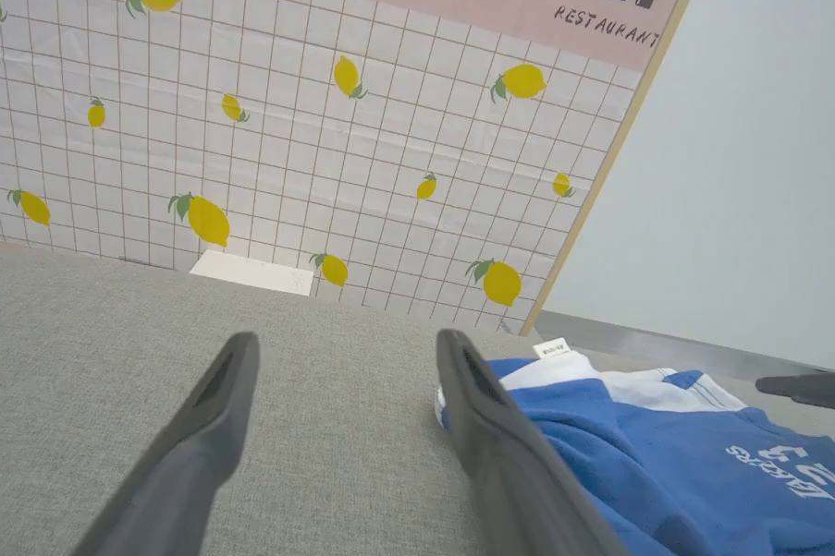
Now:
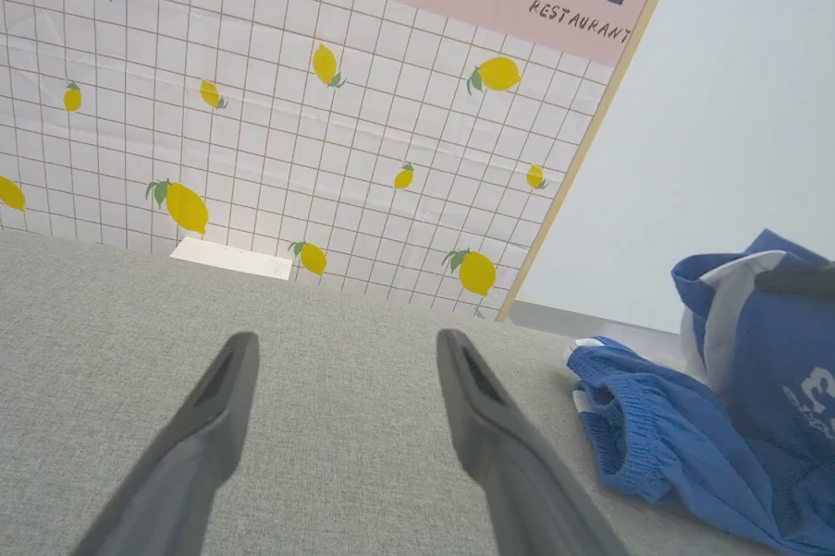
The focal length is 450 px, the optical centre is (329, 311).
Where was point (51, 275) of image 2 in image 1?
[78, 297]
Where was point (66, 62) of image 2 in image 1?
[90, 78]
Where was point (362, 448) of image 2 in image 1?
[399, 480]
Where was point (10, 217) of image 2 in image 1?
[35, 232]
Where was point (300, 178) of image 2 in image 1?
[321, 190]
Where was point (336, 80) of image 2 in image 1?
[357, 91]
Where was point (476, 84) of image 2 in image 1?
[500, 92]
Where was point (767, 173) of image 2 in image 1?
[802, 177]
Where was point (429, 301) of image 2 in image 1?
[452, 313]
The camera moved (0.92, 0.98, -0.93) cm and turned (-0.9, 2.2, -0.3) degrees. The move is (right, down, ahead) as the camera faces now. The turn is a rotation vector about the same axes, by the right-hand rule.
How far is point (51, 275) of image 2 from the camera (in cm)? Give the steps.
In image 1: (78, 297)
Lens distortion: small
Corrected for the turn = (78, 297) rotated by (0.9, -2.2, 0.3) degrees = (55, 288)
Shift in y = 288 - 275 = 13 px
Pixels from centre = 288 - 311 = -23 px
Depth = (focal length * move down - pixels from centre * move ahead) / shift = (450 * 0.98 - (-23) * (-0.93)) / 13 = (441 - 21.39) / 13 = 419.61 / 13 = 32.3 cm
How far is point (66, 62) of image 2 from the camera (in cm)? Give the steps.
In image 1: (90, 78)
Lens distortion: small
Corrected for the turn = (90, 78) rotated by (0.9, -2.2, 0.3) degrees = (67, 62)
Shift in x = 67 - 66 = 1 px, too small to triangulate
Depth by eye ≈ 73.0 cm
